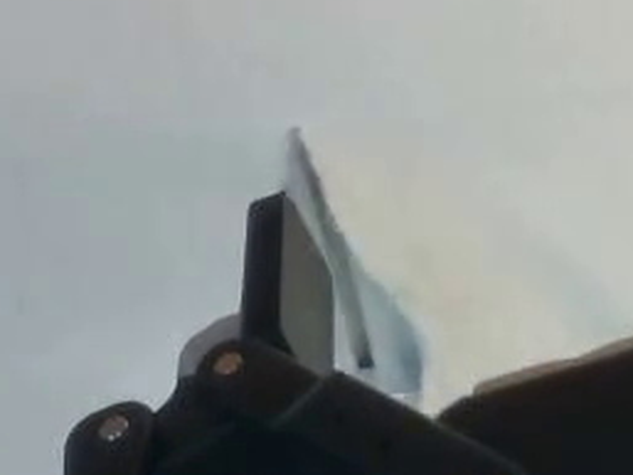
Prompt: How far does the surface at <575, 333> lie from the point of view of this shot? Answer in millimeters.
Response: 697 mm.

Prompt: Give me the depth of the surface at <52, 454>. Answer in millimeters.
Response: 743 mm.

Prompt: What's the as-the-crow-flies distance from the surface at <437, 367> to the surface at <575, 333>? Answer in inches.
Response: 2.6 in.

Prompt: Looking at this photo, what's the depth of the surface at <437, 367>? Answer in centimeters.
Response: 69.8 cm.

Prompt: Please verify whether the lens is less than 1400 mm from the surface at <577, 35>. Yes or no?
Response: Yes.

